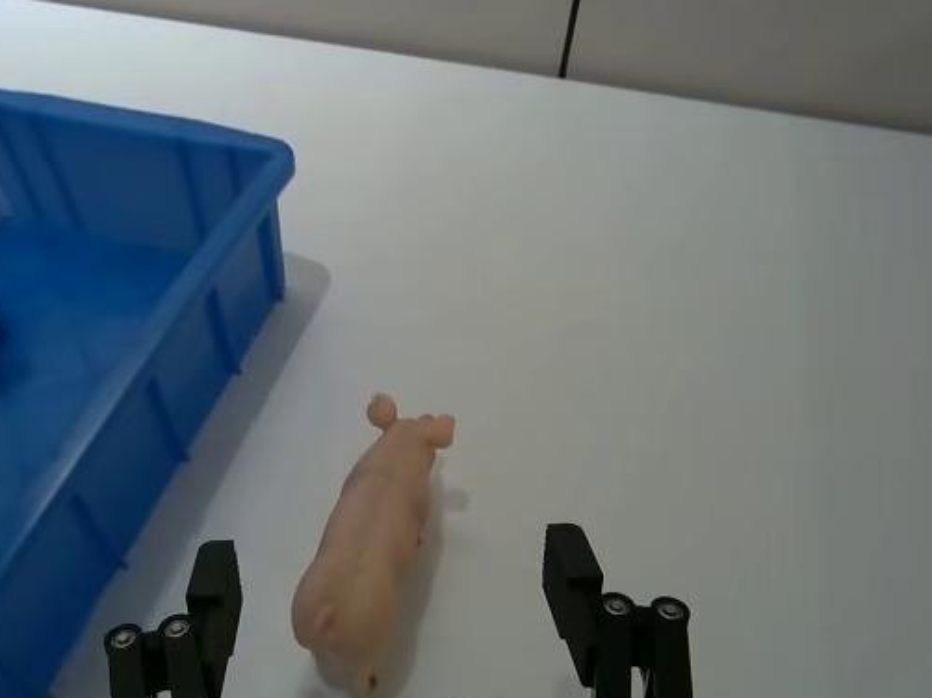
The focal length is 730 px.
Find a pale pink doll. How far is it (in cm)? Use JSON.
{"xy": [370, 539], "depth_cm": 21.4}
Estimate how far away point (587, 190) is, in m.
0.400
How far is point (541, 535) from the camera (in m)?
0.267
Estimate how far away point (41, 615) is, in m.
0.218
